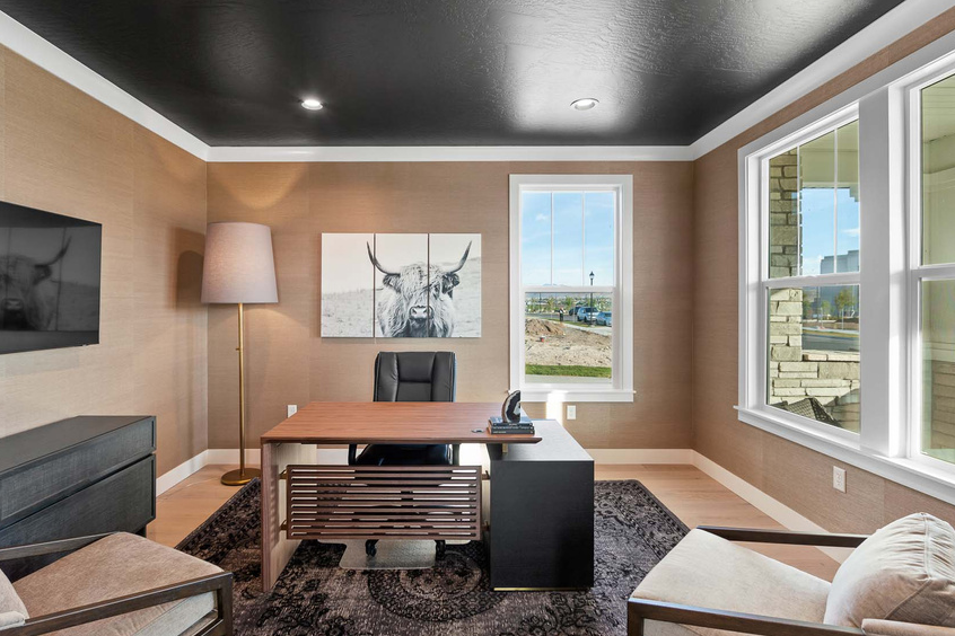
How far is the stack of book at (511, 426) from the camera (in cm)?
231.2
